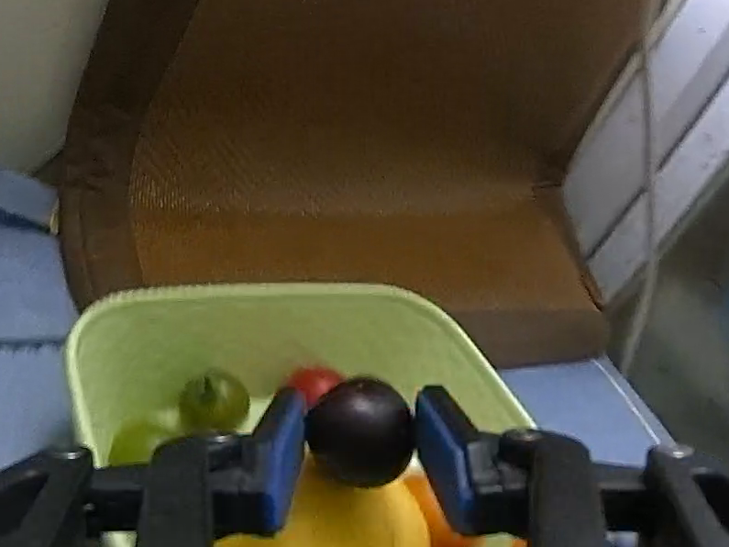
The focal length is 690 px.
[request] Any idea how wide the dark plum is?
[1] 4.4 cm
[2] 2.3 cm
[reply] 2
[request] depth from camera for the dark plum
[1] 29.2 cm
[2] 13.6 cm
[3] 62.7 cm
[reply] 2
